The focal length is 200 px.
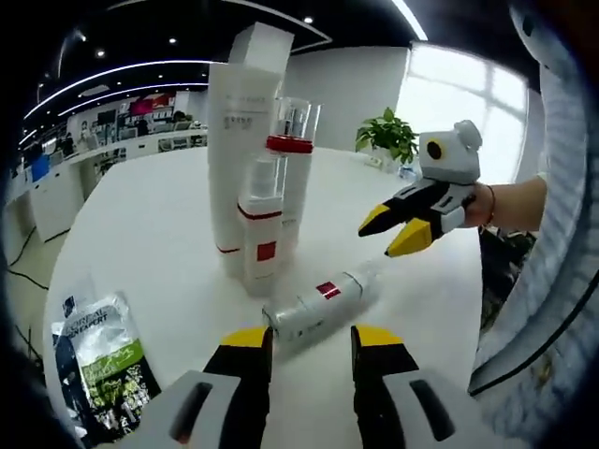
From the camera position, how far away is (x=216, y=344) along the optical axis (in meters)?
0.12

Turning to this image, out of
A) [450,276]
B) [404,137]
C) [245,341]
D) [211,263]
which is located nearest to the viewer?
[245,341]

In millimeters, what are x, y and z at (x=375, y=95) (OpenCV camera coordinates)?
(919, -1923, 2083)

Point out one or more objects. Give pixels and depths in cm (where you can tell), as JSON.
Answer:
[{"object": "red label", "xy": [328, 290], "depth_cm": 14.7}, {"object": "red band", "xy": [290, 145]}, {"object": "white round table", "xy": [140, 224], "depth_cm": 21.8}, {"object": "shorter white pump bottle", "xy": [260, 229], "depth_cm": 13.3}, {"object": "tall white bottle", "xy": [239, 122], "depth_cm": 11.8}]

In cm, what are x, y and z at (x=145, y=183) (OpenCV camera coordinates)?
(-40.2, -13.0, 35.1)

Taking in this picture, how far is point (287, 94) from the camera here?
300.9 centimetres

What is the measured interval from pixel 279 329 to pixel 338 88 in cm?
329.6

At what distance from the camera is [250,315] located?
0.15 m

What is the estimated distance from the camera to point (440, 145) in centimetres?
17.4

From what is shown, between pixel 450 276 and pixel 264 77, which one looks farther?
pixel 450 276

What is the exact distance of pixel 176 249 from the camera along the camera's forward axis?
0.645 feet

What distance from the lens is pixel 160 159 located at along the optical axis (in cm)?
56.3

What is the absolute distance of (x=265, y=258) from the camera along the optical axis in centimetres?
14.8

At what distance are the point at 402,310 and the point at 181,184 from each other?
1.541 ft

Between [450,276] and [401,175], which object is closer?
[450,276]

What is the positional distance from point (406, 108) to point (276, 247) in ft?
8.87

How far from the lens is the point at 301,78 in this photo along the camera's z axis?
2.72m

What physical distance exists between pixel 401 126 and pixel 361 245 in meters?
1.06
